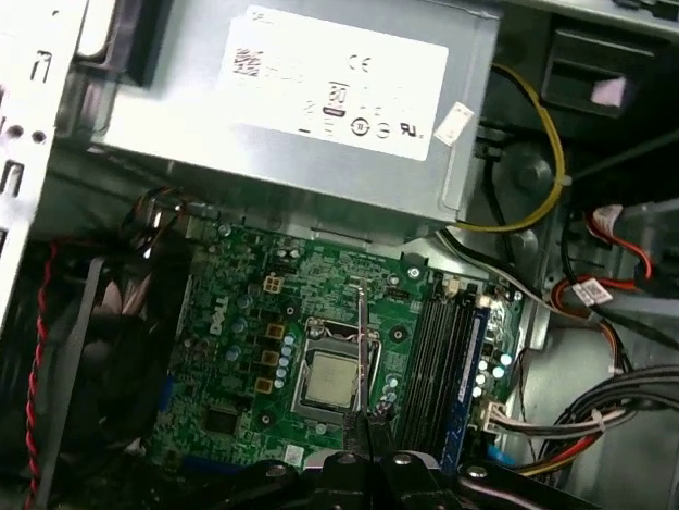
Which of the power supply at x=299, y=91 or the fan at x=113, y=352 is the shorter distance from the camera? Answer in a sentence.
When the power supply at x=299, y=91 and the fan at x=113, y=352 are compared by distance to the camera, the closer is the power supply.
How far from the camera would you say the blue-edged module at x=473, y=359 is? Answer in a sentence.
The blue-edged module at x=473, y=359 has a depth from the camera of 27.1 cm.
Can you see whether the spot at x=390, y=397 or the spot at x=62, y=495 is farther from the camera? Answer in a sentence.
Comparing how far the spot at x=390, y=397 and the spot at x=62, y=495 are from the camera, the farther is the spot at x=390, y=397.
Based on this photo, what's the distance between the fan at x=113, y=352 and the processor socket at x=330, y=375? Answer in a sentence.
Measured in 3D, the distance from the fan at x=113, y=352 to the processor socket at x=330, y=375 is 14.5 cm.
